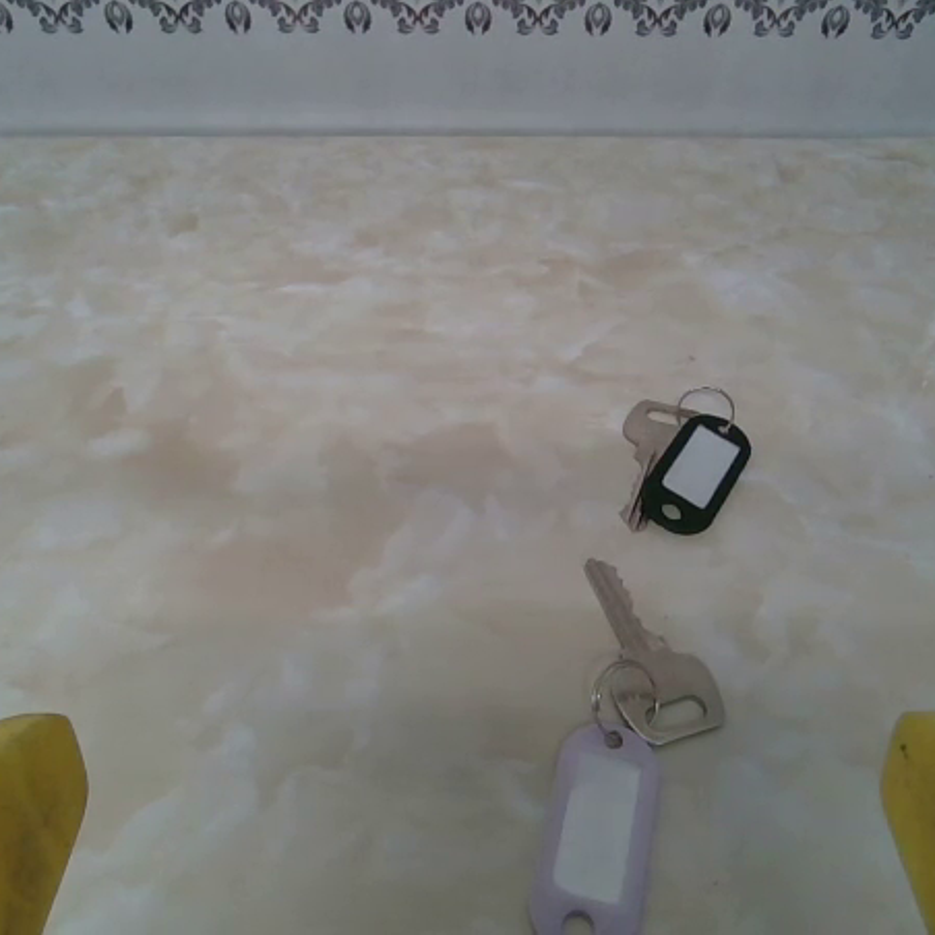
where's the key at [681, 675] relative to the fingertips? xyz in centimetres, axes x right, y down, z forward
(4.8, 2.0, 10.4)

